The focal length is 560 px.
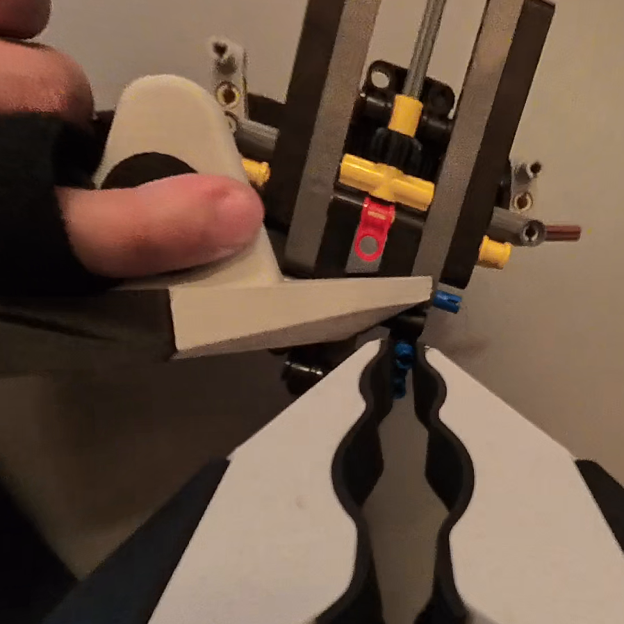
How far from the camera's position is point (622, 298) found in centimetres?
21.1

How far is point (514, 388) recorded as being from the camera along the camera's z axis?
21.4 centimetres

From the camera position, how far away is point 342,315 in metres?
0.138

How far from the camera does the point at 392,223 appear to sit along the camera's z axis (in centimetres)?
14.9

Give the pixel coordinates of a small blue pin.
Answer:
(400, 365)

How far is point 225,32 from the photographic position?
253 millimetres

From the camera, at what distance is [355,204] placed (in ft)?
0.490

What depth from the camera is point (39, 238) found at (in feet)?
0.384

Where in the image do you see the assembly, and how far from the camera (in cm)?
(393, 178), 14.7 cm
